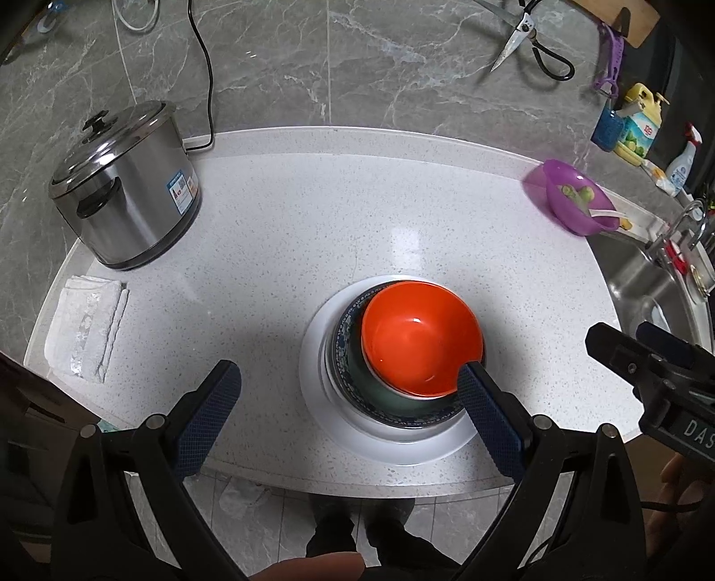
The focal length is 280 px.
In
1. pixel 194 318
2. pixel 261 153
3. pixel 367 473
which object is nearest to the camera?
pixel 367 473

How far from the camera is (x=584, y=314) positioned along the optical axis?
1.029ft

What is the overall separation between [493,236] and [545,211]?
7.98 inches

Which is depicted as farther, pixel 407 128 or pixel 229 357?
pixel 407 128

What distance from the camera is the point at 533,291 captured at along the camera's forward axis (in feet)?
1.111

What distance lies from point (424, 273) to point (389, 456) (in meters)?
0.228

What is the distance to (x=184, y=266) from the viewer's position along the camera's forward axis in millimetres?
355

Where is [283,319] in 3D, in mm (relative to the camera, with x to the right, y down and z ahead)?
(-75, 38, 312)

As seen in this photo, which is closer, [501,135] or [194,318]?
[194,318]

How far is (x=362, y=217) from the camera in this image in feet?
1.348

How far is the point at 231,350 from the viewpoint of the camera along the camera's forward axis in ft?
0.943

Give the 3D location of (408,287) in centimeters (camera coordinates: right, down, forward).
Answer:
(5.7, 0.0, 26.0)

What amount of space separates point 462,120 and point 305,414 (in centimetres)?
61.6

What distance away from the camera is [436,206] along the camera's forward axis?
1.422 ft

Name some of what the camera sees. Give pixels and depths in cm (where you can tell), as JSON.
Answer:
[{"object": "steel lidded pot", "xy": [125, 187], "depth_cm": 27.3}, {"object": "folded white cloth", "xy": [85, 333]}, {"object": "dark patterned bowl", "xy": [357, 379]}, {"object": "orange bowl", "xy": [420, 343]}]

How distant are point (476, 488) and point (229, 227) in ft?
1.570

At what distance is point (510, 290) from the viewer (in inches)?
13.39

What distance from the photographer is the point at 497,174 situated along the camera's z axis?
51.7cm
